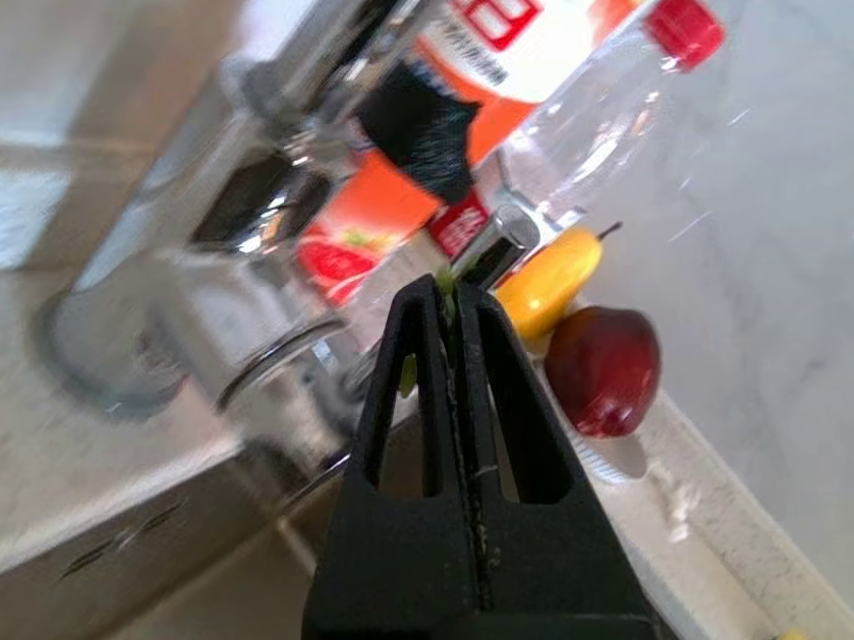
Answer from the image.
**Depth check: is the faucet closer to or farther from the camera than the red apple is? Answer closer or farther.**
Closer

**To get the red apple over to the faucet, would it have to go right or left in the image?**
Left

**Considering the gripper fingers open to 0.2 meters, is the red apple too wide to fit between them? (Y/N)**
N

